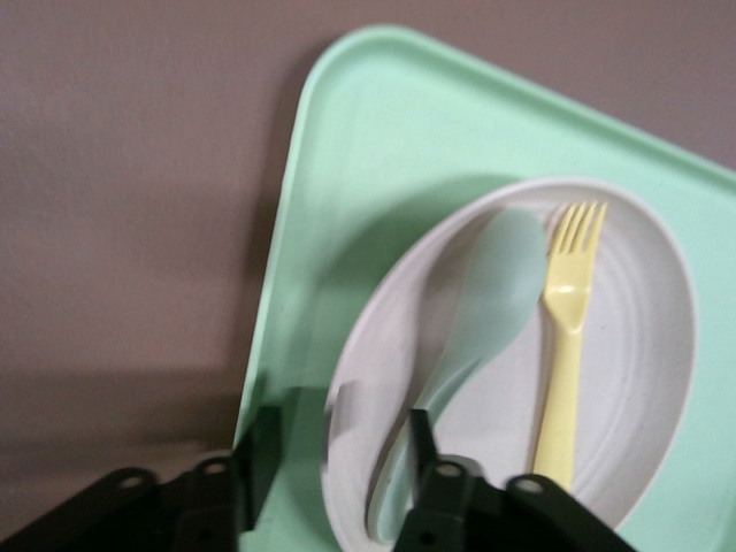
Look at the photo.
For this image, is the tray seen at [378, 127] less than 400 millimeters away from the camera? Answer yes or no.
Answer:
yes
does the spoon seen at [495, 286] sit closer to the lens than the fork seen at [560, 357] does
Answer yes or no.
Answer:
yes
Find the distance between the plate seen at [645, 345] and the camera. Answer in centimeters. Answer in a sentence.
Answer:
The depth of the plate seen at [645, 345] is 23 centimeters.
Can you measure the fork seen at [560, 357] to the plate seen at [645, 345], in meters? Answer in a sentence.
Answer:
The straight-line distance between the fork seen at [560, 357] and the plate seen at [645, 345] is 0.06 meters.
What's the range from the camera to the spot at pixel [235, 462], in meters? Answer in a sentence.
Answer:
The distance between the lens and the spot at pixel [235, 462] is 0.12 meters.
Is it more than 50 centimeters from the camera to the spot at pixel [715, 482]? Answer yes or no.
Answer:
no
